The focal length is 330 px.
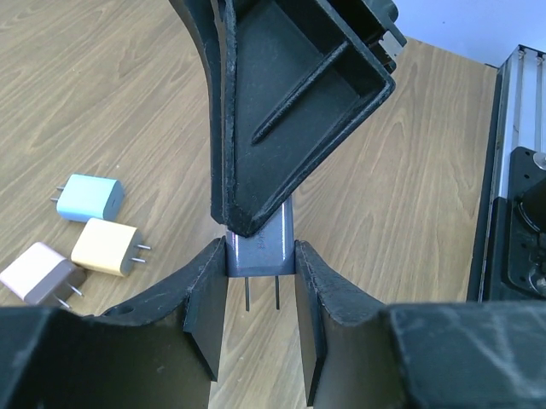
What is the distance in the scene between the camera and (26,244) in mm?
298

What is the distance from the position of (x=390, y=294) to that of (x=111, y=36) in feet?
1.579

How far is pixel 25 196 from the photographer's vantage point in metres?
0.322

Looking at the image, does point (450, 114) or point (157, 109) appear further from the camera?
point (450, 114)

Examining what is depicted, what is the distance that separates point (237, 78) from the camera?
0.124 metres

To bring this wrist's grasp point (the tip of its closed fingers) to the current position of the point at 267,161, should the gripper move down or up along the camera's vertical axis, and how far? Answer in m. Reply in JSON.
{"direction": "up", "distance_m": 0.034}

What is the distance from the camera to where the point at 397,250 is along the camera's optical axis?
337 mm

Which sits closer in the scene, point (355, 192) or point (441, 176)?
point (355, 192)

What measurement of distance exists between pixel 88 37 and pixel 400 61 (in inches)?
17.44

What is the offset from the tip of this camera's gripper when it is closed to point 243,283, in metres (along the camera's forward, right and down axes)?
(0.154, -0.023, 0.051)

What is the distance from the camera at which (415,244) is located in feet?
1.126

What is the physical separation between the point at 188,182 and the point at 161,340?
30.2cm

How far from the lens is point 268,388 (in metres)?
0.264

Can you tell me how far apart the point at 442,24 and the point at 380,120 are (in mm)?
257

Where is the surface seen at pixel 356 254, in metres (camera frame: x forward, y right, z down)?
(0.330, 0.080, 0.045)

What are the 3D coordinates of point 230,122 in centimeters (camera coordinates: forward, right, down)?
(12.1, -1.6, -3.2)

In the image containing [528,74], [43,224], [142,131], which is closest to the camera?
[43,224]

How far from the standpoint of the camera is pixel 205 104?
1.342 ft

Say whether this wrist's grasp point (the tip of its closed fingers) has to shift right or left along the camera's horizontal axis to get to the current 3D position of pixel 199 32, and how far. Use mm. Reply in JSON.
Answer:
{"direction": "left", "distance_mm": 24}

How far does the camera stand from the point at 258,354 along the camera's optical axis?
275 mm

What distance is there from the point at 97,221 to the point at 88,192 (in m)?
0.032

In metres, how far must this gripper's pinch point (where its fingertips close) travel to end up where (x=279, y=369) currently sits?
0.167

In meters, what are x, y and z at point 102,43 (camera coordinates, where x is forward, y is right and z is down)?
(0.443, -0.232, -0.222)

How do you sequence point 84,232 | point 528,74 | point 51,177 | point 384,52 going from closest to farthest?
point 384,52, point 84,232, point 51,177, point 528,74

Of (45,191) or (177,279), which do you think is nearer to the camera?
(177,279)

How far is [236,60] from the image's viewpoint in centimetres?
12.0

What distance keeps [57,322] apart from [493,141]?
0.513 metres
